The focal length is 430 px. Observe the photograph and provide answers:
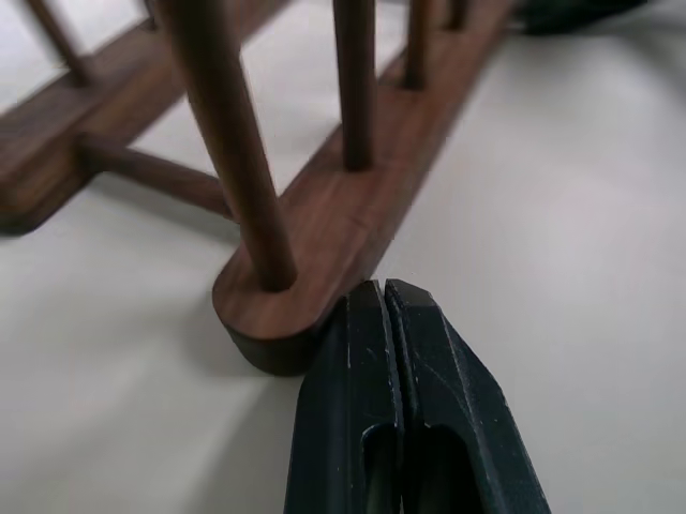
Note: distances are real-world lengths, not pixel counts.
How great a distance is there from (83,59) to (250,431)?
13.9cm

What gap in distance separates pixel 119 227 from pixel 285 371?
6.7cm

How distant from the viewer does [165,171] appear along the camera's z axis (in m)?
0.122

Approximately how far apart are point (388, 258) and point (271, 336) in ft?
0.131

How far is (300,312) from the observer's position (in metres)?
0.084

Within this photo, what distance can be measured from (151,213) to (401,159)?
2.82 inches

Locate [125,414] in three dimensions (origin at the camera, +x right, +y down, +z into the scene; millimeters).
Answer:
(-47, 34, 90)

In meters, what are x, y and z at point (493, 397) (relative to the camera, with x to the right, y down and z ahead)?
(0.022, 0.021, 0.063)

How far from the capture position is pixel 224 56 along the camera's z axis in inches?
2.28

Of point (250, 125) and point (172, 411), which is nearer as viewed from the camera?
point (250, 125)

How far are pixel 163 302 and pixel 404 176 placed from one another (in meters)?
0.069

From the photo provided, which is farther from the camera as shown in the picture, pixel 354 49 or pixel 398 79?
pixel 398 79

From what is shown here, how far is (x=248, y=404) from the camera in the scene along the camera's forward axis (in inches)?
3.59

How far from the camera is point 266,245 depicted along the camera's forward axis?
0.262 ft

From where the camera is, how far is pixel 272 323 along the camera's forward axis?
0.271ft

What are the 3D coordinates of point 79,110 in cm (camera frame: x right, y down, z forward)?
(-8.3, -4.7, 13.1)

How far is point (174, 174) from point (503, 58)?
13.2 centimetres

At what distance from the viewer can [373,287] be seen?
0.088 metres

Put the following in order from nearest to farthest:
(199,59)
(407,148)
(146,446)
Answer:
(199,59)
(146,446)
(407,148)

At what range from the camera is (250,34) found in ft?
0.579

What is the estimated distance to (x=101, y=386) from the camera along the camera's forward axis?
0.093 metres

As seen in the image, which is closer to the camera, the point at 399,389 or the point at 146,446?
the point at 399,389

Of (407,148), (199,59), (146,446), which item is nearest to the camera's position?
(199,59)
